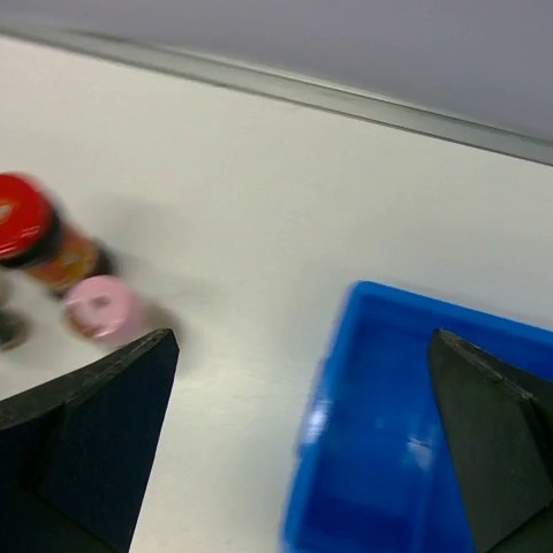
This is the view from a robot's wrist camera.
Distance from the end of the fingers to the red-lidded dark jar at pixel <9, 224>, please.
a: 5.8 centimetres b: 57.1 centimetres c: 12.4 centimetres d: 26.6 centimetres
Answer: d
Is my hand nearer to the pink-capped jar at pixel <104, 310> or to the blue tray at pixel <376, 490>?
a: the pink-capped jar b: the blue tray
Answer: a
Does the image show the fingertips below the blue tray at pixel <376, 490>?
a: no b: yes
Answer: a
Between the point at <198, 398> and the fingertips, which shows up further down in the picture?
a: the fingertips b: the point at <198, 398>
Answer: b
